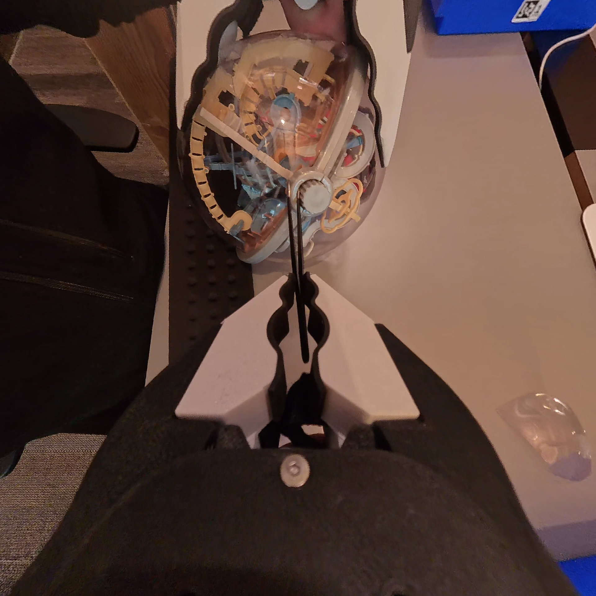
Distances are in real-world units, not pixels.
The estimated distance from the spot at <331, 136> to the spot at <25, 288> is 260 mm.
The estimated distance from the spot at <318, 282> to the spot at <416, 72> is 508 mm.
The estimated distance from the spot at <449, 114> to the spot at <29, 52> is 2502 mm.
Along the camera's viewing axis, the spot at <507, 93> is 401 mm out.
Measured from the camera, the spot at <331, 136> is 160 mm away.
